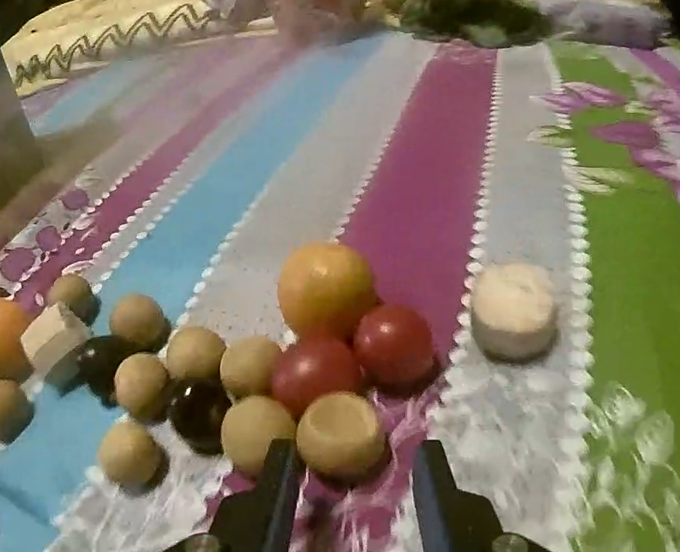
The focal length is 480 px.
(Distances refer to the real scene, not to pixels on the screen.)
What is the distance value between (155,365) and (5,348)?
0.311ft

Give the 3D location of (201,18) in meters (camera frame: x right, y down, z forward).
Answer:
(-0.205, -0.395, 0.622)

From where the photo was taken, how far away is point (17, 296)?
0.803 ft

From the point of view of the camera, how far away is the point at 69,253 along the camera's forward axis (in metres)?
0.267

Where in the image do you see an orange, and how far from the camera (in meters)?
(326,288), 0.164 meters

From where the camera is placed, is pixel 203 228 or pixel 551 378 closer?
pixel 551 378

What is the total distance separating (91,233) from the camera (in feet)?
0.920

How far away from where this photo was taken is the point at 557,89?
31.1 centimetres

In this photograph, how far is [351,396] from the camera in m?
0.141

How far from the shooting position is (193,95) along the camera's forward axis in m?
0.444

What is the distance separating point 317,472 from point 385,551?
0.031 metres

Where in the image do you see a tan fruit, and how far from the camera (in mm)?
(341, 445), 129 mm

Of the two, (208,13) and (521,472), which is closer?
(521,472)

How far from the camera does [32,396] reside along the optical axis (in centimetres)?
19.0

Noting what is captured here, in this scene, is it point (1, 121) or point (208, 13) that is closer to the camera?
point (1, 121)

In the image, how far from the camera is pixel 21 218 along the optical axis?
28.6 centimetres

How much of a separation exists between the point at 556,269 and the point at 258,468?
5.54 inches

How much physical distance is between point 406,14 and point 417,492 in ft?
1.804

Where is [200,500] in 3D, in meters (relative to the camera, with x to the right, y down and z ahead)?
(-0.047, 0.073, 0.139)
